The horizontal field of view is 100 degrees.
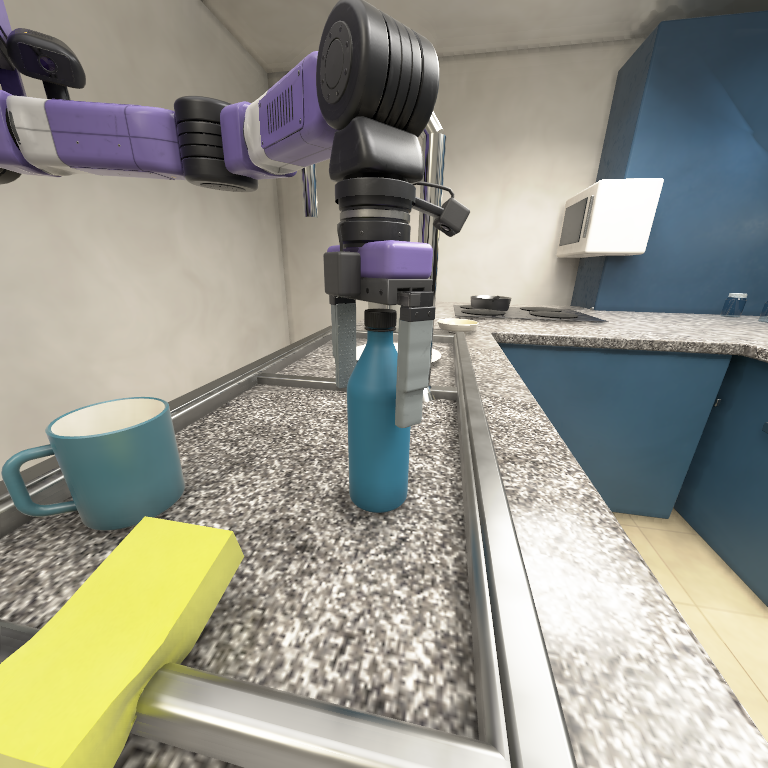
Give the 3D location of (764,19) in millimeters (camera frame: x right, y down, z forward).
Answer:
(2036, -1950, 1725)

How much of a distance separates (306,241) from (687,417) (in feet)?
9.827

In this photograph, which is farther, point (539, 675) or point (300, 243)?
point (300, 243)

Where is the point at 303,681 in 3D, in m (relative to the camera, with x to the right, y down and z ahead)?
(-0.053, 0.197, 0.214)

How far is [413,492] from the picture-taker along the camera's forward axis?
1.301ft

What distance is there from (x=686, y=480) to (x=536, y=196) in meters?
2.214

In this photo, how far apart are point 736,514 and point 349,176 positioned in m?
1.983

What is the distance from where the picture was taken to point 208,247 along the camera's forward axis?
2136 mm

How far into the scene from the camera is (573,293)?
2731mm

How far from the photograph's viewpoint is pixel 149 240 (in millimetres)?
1713

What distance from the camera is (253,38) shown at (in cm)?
223.4

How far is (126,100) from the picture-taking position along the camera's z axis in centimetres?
154.0

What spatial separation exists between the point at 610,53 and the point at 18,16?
3.206 m

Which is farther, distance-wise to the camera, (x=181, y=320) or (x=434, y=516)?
(x=181, y=320)

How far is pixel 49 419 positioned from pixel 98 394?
0.212m

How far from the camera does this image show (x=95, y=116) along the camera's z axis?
0.432 meters

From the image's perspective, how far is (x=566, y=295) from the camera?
275.8 centimetres

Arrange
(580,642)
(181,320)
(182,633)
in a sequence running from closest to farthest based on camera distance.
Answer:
(182,633) < (580,642) < (181,320)

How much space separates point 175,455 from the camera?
0.367 meters

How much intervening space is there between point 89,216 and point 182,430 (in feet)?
5.050

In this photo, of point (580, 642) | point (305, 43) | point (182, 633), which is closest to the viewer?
point (182, 633)

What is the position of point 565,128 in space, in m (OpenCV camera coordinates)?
(1.349, -1.899, 2.397)

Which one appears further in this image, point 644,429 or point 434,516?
point 644,429
